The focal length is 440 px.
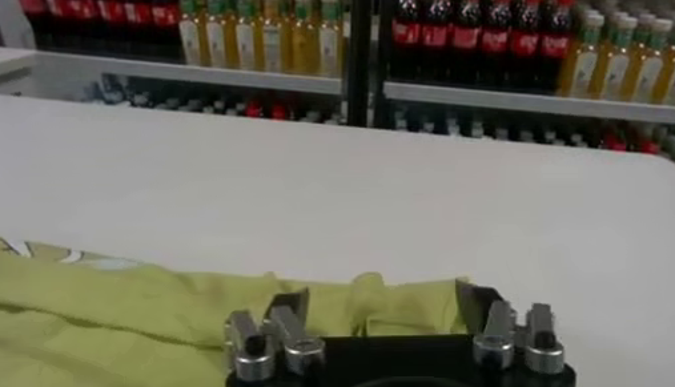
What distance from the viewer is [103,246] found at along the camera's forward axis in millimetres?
403

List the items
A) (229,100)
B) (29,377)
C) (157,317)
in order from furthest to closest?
1. (229,100)
2. (157,317)
3. (29,377)

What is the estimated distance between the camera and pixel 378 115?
1.109 m

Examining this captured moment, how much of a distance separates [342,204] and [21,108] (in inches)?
21.15

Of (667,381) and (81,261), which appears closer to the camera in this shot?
(667,381)

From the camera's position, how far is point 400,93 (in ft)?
3.601

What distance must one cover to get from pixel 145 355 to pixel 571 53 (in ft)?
3.569

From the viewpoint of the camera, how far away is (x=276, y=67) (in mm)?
1164

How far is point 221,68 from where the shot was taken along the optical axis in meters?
1.190

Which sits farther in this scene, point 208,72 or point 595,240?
point 208,72

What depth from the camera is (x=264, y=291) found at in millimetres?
348

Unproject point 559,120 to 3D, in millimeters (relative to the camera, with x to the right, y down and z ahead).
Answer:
(679, -224, 1295)

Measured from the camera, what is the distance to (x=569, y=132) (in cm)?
125.7

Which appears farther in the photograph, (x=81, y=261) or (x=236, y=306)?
(x=81, y=261)

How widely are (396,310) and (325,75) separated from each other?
2.975 ft

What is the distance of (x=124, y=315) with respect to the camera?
0.322 metres

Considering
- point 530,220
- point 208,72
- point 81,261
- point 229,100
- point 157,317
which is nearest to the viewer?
point 157,317

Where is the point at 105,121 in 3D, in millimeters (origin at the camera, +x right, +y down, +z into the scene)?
(-325, -101, 653)

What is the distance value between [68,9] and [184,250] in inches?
43.74

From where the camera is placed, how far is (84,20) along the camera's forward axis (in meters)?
1.211

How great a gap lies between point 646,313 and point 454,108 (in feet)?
3.457

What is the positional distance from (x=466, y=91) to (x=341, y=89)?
30.7cm

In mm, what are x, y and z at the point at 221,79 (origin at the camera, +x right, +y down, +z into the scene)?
(-298, -297, 1184)
